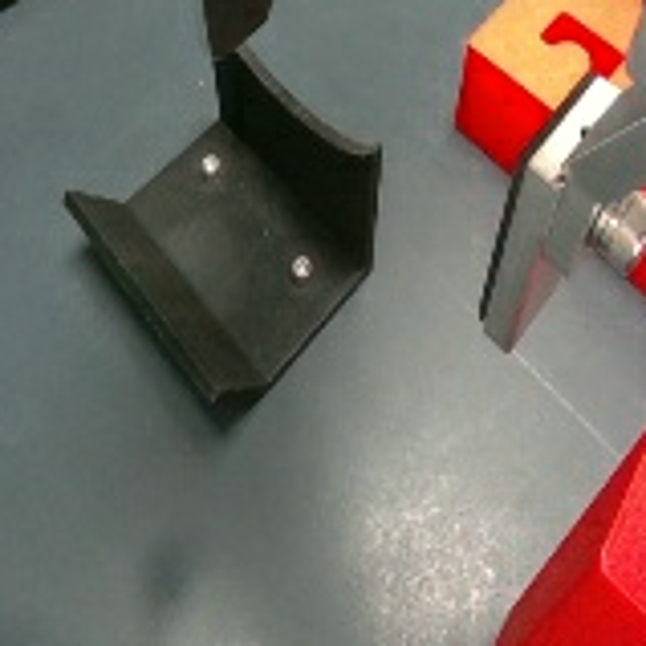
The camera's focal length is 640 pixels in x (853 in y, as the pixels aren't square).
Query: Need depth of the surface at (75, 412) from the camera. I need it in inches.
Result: 12.4 inches
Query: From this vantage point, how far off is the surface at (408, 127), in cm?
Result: 38.6 centimeters
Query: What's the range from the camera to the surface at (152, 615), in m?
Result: 0.278 meters
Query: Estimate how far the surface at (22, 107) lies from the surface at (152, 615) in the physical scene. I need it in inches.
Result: 10.1 inches
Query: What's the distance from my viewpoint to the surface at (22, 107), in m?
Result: 0.395 meters
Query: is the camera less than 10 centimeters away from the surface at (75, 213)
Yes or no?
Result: no
